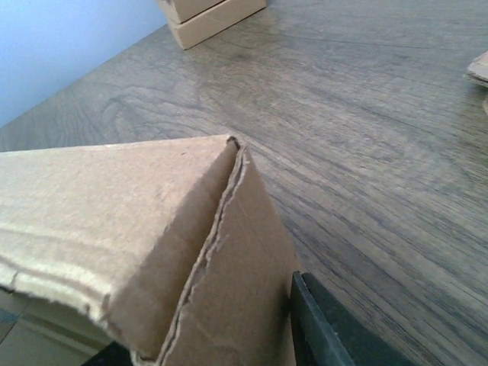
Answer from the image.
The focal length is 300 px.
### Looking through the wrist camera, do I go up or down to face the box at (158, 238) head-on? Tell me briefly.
That's a move up.

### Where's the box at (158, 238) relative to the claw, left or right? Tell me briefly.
Left!

